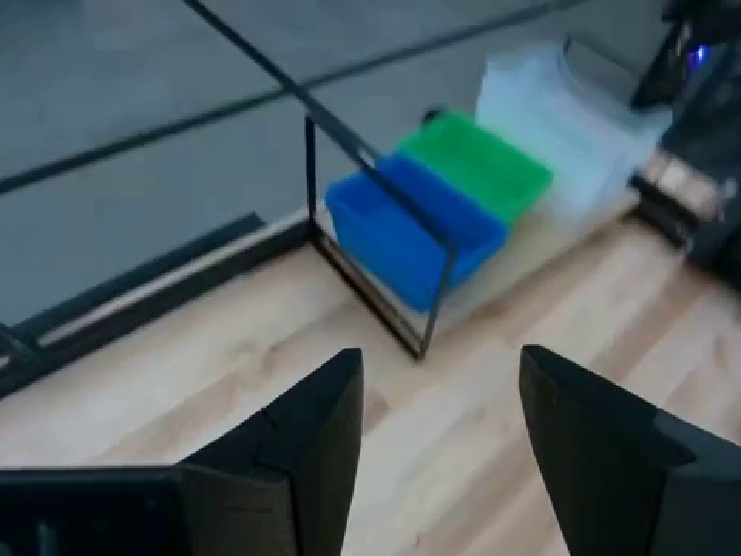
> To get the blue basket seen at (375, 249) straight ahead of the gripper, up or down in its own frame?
down
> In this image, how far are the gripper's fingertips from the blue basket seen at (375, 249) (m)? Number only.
0.376
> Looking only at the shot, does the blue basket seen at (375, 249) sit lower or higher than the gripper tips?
higher
